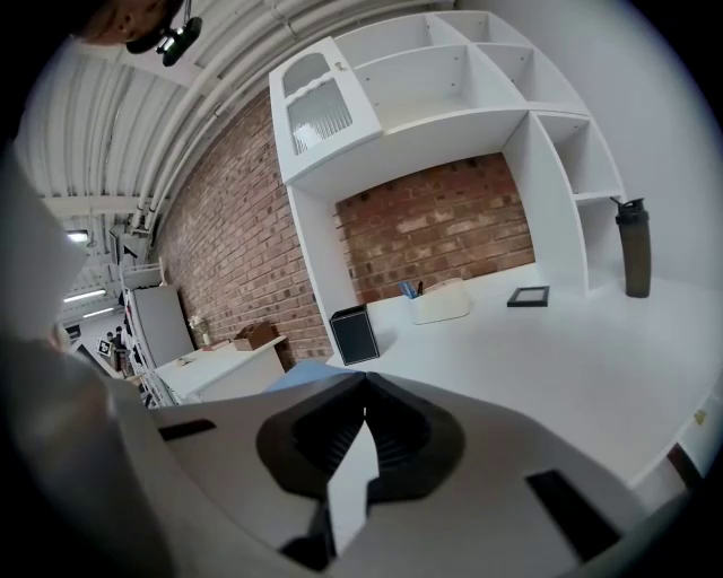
Question: How far from the point at [372, 280] is the point at [496, 367]? Answer in centimetres. A rough figure will do. Leave out the unit.
Answer: 55

Question: How far from the point at [379, 279] is the point at [279, 327]? Answer in centimetres. A rough figure will do. Leave out the unit.
Answer: 66

Question: How far from the point at [395, 343] is the point at [218, 360]? Answer in centimetres. A rough figure will do. Leave out the unit.
Answer: 105

Question: Depth to the point at [496, 367], please. Answer in centimetres. A rough figure will do. Leave out the unit.
Answer: 22

Question: Please report the distance between the lens and the point at [279, 327]. Answer in centimetres. A rough figure will do. Leave out the unit.
Answer: 93

Question: Measured from the camera, is the point at [379, 279] farther than the point at [433, 339]?
Answer: yes

Question: Does the point at [218, 360] fall at a range of less than 50cm from the camera?
Answer: no

